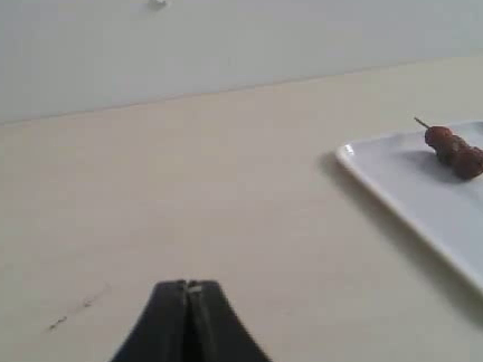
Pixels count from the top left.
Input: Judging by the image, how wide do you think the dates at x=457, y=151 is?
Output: Something like 2.9 centimetres.
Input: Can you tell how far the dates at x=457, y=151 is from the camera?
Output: About 51.6 centimetres.
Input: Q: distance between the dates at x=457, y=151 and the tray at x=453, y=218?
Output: Best guess: 10.0 centimetres.
